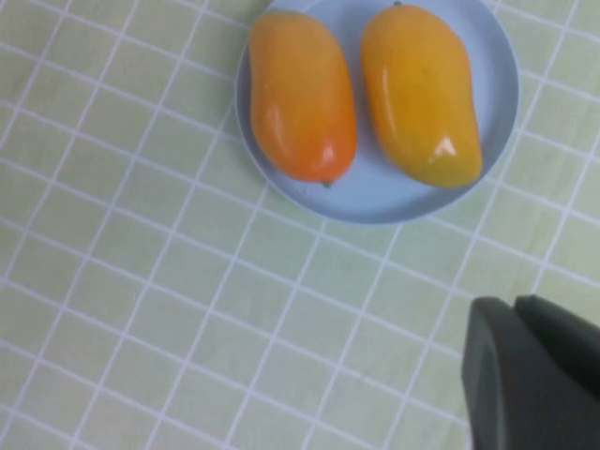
Q1. How far back from the lens is pixel 170,86?
A1. 42.7 cm from the camera.

Q2. How far back from the lens is pixel 156,423?
A2. 39.7 cm from the camera.

Q3. How far back from the lens is pixel 258,329?
A3. 40.0 cm from the camera.

